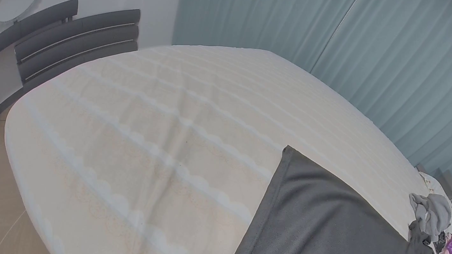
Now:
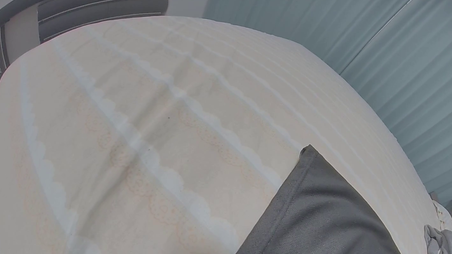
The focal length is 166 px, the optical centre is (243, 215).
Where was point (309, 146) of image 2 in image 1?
[288, 146]
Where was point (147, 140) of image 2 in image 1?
[176, 159]
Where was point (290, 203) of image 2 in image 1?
[280, 188]
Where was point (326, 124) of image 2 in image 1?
[301, 125]
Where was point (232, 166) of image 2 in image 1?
[237, 169]
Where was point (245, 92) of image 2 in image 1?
[233, 113]
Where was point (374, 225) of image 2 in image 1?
[351, 196]
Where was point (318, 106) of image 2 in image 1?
[292, 111]
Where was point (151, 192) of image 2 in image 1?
[190, 192]
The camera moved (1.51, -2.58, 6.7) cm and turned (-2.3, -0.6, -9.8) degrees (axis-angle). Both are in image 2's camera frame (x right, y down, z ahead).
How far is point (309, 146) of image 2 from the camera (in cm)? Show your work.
In image 1: (288, 146)
Lens distortion: too large to triangulate
Depth ≈ 19.5 cm
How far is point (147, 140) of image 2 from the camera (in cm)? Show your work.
In image 1: (176, 159)
Lens distortion: too large to triangulate
Depth ≈ 12.2 cm
